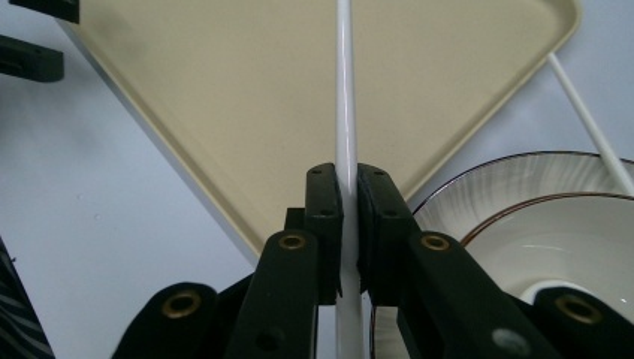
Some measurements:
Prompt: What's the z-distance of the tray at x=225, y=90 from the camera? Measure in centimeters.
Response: It's roughly 30.0 cm from the lens.

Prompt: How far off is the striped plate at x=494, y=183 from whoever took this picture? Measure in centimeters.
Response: 22.0 cm or so.

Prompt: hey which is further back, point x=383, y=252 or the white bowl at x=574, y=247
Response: The white bowl at x=574, y=247 sits farther back.

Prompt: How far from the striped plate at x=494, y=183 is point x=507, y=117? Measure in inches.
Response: Approximately 2.5 in.

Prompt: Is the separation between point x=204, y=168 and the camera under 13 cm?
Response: Nope.

